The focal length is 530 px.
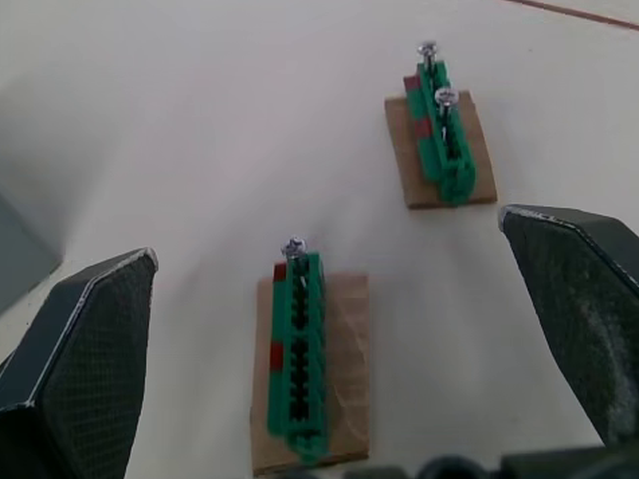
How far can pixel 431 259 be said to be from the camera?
6.01 inches

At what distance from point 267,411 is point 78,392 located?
58 mm

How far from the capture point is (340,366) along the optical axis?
132 millimetres

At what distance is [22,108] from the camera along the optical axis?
0.633 ft

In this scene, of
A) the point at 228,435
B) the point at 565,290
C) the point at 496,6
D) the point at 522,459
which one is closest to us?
the point at 522,459

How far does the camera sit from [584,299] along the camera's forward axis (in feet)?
0.257

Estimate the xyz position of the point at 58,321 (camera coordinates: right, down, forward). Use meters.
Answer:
(-0.035, 0.011, 0.069)

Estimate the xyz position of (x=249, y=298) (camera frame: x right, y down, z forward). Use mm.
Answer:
(-20, 16, 147)

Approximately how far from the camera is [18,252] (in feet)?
0.469

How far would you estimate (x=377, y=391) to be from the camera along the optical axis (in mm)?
132

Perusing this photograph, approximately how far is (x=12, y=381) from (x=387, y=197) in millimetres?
123

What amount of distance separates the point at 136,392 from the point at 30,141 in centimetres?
13.6

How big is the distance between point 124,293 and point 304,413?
51 mm

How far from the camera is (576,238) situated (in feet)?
0.264

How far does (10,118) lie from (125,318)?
14.7 centimetres

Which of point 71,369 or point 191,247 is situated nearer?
point 71,369

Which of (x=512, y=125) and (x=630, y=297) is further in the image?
(x=512, y=125)

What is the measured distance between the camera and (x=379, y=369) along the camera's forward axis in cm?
13.5

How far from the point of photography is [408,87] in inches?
6.57

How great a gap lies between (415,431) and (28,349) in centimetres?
9.2

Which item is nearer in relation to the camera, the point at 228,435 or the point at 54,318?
the point at 54,318

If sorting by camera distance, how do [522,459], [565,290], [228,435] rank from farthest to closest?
[228,435] > [565,290] > [522,459]

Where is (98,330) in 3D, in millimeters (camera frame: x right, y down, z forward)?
(-31, 13, 73)
